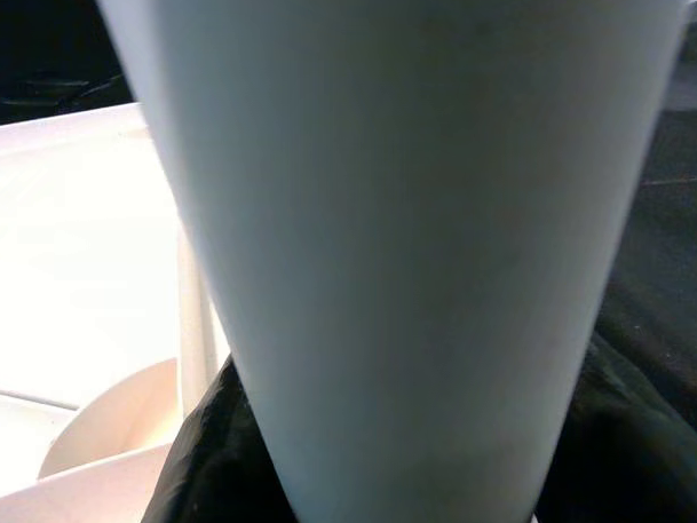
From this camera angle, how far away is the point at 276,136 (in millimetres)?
42

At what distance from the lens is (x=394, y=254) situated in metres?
0.045

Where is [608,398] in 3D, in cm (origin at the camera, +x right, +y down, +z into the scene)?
(3.4, 1.8, 6.1)

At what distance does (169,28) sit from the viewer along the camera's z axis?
0.042m

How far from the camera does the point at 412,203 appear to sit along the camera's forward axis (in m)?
0.043

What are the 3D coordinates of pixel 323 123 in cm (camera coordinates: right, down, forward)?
(-0.2, -1.2, 4.1)

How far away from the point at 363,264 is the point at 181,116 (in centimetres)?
2.4

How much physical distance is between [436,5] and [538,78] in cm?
1.1

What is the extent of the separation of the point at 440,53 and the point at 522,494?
54mm

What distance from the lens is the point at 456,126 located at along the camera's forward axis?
0.041 meters

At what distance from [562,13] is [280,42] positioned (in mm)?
24

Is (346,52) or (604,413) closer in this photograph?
(346,52)

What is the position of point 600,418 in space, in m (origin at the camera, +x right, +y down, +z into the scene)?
(0.032, 0.020, 0.059)

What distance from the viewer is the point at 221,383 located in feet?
0.236

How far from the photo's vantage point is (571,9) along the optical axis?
3.9cm

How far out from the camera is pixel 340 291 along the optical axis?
0.048 meters

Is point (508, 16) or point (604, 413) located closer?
point (508, 16)

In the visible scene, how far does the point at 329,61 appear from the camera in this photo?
38 mm
